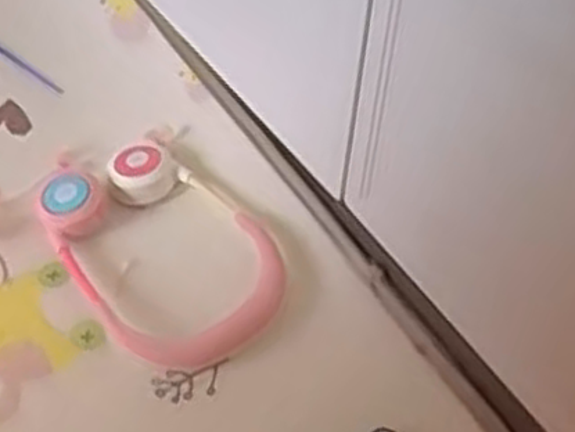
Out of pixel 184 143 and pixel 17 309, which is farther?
pixel 184 143

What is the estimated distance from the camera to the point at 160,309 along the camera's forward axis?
881mm

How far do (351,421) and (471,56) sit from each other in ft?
0.999

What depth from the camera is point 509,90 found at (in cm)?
65.2

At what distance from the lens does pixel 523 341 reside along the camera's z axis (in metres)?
0.821

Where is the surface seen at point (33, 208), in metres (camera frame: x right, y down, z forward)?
(-0.239, -0.007, 0.941)

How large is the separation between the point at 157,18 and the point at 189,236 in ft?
0.860

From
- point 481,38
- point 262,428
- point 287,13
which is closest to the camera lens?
point 481,38

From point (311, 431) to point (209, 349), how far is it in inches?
4.44

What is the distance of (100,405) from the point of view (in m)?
0.811

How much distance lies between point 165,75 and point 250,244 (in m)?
0.229

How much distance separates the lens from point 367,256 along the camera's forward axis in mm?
859

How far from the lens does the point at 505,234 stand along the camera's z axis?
2.490 feet

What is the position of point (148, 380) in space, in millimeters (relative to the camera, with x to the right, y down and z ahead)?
(-113, 134, 820)

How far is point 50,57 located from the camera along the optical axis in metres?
1.082

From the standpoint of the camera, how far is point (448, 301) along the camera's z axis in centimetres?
84.9

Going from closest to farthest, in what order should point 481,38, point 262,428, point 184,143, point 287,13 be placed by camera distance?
point 481,38 → point 262,428 → point 287,13 → point 184,143

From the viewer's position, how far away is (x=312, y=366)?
32.07 inches

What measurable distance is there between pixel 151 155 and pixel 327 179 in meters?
0.176

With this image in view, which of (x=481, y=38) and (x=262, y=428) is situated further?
(x=262, y=428)

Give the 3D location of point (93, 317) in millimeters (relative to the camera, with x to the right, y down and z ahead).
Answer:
(-165, 87, 855)

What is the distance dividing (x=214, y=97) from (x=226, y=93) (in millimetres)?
17

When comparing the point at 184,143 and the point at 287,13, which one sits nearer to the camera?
the point at 287,13
